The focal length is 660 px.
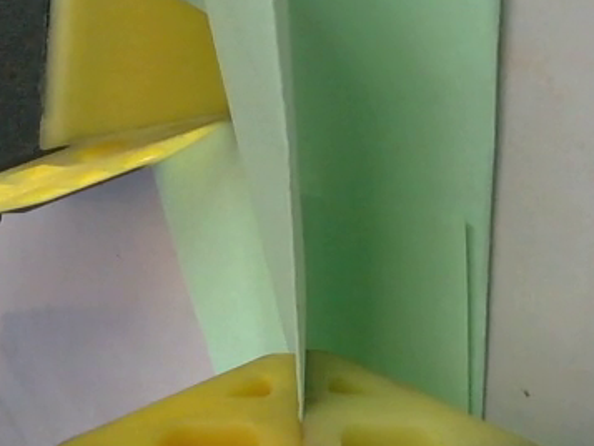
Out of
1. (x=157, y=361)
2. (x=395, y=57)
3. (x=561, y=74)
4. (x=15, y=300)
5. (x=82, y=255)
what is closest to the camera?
(x=561, y=74)

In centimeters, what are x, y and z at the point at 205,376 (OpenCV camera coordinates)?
(-1.9, 3.1, 13.8)

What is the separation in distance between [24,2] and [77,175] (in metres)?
0.04

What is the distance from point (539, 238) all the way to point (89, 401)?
14.7cm

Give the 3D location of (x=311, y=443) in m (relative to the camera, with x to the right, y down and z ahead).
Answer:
(0.002, 0.022, 0.069)

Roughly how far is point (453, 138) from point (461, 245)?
0.01m

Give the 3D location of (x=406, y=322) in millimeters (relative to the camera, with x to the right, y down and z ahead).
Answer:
(15, 14, 94)

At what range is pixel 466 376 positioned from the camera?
86 millimetres

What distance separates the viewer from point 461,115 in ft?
0.28

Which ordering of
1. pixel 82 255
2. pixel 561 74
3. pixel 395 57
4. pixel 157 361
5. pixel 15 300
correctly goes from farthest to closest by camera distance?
1. pixel 15 300
2. pixel 82 255
3. pixel 157 361
4. pixel 395 57
5. pixel 561 74

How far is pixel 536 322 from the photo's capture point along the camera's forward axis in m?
0.08

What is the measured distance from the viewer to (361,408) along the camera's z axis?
77mm

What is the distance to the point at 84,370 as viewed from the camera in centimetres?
19.0

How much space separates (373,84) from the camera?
0.10 m

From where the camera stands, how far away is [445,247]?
0.292 ft

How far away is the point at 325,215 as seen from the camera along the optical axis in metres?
0.11

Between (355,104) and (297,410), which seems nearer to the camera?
(297,410)

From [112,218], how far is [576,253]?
131mm

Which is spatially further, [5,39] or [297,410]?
[5,39]

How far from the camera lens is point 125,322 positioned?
0.17m

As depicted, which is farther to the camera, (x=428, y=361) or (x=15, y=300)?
(x=15, y=300)

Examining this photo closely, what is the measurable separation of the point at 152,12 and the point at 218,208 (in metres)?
0.04
